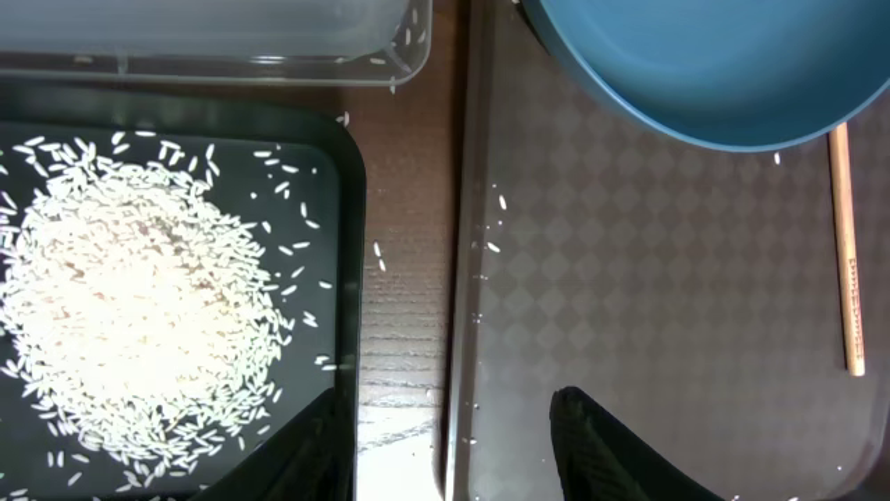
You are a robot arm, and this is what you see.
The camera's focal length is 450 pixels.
Input: Please report the distance between the fingertips and the black tray located at (53,112).
1. 36 centimeters 2. 19 centimeters 3. 10 centimeters 4. 5 centimeters
Output: 2. 19 centimeters
